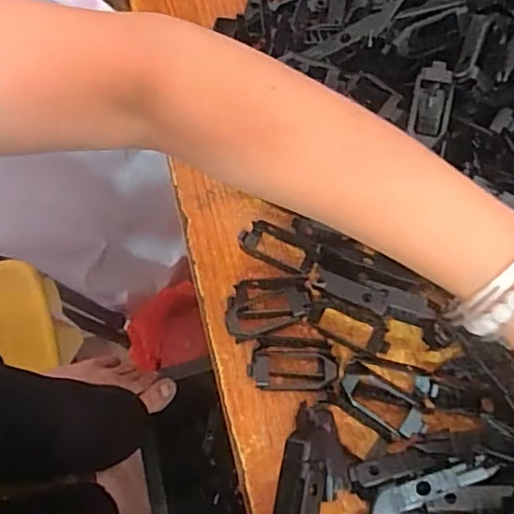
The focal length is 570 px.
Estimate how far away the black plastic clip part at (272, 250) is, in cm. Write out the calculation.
Edges: (242, 230), (315, 264)
Actual span ≈ 5.1 cm
Span in pixels = √((315 − 242)² + (264 − 230)²) = 81 px
Distance from the camera = focal length × actual span ÷ span in pixels = 570 × 5.1 ÷ 81 = 35.9 cm
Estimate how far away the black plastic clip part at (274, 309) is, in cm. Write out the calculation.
Edges: (225, 322), (309, 289)
Actual span ≈ 5.5 cm
Span in pixels = √((309 − 225)² + (322 − 289)²) = 90 px
Distance from the camera = focal length × actual span ÷ span in pixels = 570 × 5.5 ÷ 90 = 34.8 cm
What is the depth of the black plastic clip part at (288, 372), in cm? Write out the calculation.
Edges: (248, 369), (339, 370)
Actual span ≈ 5.2 cm
Span in pixels = √((339 − 248)² + (370 − 369)²) = 91 px
Distance from the camera = focal length × actual span ÷ span in pixels = 570 × 5.2 ÷ 91 = 32.6 cm
